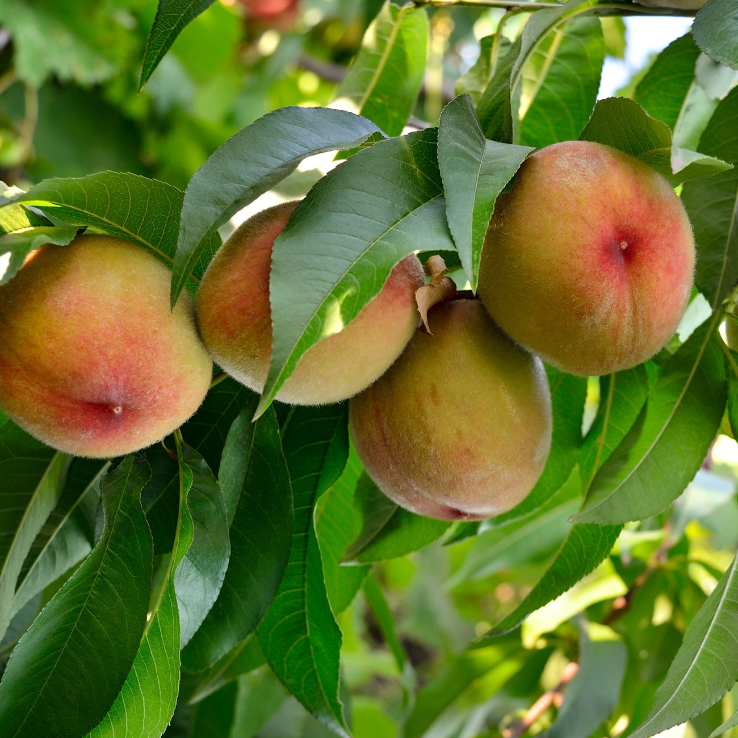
The real-world width of the green leaf near x=351, y=242 is close to 3.2 centimetres.
Looking through the camera, the ripe peach near x=587, y=258 is about 37.1 centimetres away.
To grasp the ripe peach near x=587, y=258, the gripper must open about 7.0 centimetres.
In this image, the depth of the green leaf near x=351, y=242 is roughly 35.6 centimetres.
